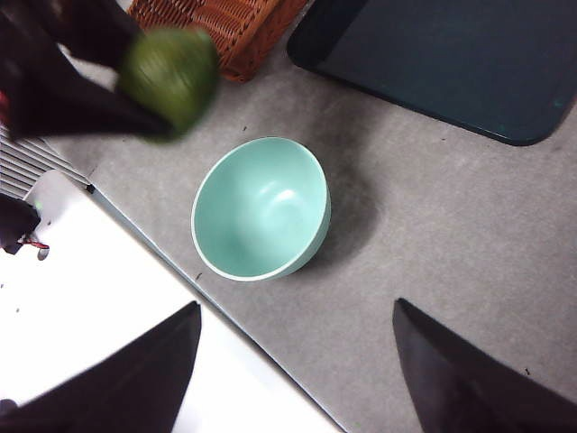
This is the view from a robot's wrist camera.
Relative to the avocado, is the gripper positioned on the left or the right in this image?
right
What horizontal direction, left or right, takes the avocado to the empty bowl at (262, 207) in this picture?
right
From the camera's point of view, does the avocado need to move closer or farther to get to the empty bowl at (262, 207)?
farther
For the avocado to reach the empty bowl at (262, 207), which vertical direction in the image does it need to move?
down
